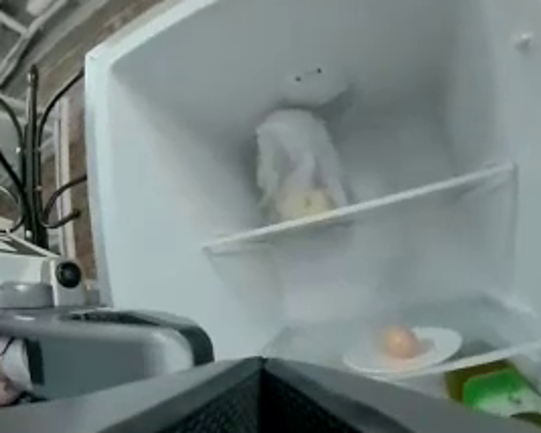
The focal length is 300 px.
How far off is the plate located at <438, 344> from point <5, 51>, in centimetres? Leave out the unit.
Answer:
235.5
How far does the camera sit from point <5, 51>, in centimetres? Leave out the unit.
Answer:
134.9
Say whether the plate located at <438, 344> is located less than 10 centimetres from the camera that shot this.
Answer:
no
